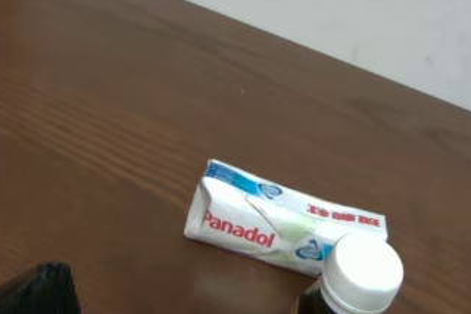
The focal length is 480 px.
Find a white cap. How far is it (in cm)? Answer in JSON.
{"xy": [362, 276], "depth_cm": 18.3}
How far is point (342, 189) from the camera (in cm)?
40.8
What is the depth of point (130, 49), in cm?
50.5
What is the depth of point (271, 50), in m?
0.60
